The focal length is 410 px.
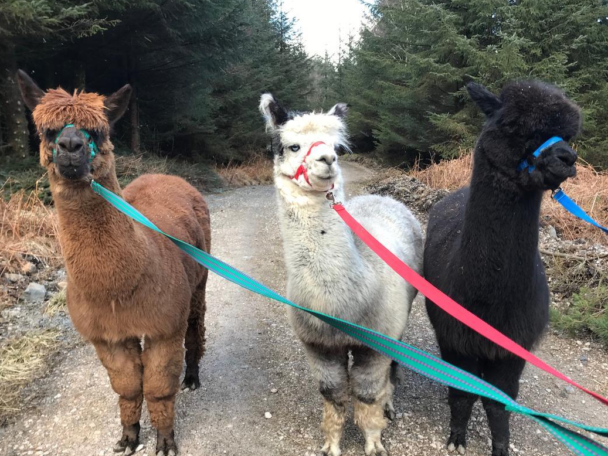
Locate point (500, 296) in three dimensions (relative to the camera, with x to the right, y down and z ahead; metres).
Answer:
(0.98, 0.34, 2.04)

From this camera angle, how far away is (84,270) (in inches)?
84.1

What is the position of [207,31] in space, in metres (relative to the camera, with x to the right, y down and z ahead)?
(-2.46, -5.03, 10.68)

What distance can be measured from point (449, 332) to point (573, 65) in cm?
1006

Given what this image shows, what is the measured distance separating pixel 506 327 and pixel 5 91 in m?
8.88

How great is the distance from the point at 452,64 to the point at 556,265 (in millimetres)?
9186

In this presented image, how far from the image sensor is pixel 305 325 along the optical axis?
231 centimetres

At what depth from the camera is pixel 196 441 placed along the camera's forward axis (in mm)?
2748

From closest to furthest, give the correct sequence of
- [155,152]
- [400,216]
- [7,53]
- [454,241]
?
[454,241] < [400,216] < [7,53] < [155,152]

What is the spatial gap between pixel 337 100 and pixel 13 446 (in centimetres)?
2845

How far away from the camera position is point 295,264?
2.23m

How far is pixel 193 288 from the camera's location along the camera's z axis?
3025 mm

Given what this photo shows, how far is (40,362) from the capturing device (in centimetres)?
360

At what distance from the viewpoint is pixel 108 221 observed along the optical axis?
2151 mm

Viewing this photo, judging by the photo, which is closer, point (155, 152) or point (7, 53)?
point (7, 53)

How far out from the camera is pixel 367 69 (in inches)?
847

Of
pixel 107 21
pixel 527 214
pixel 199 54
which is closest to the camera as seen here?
pixel 527 214

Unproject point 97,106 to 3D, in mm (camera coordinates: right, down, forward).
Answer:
(-1071, -627, 2168)

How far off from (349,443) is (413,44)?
45.6 ft

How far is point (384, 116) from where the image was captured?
55.1ft

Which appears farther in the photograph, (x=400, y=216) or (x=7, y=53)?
(x=7, y=53)

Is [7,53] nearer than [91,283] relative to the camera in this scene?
No

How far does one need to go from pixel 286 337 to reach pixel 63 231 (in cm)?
246
